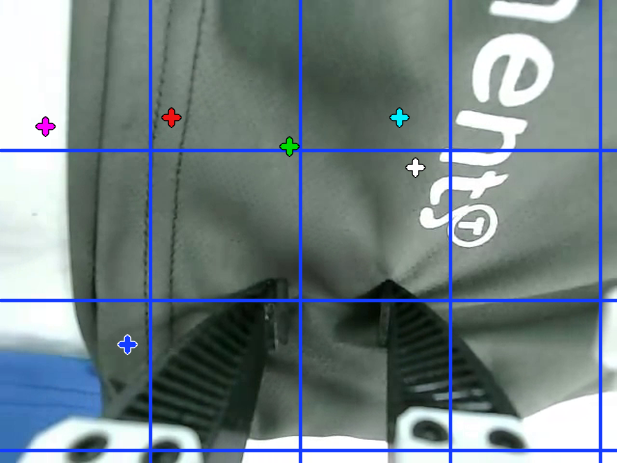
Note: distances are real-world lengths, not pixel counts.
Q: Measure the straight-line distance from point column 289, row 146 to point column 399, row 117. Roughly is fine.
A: approx. 0.03 m
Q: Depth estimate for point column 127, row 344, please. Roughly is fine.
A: approx. 0.12 m
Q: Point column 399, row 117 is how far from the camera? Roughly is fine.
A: approx. 0.11 m
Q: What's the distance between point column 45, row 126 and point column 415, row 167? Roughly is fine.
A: approx. 0.09 m
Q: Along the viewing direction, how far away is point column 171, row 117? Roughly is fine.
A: approx. 0.10 m
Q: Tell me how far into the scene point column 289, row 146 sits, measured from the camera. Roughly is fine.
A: approx. 0.11 m
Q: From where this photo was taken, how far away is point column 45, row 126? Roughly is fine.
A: approx. 0.10 m
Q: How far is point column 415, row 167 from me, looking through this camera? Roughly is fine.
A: approx. 0.11 m
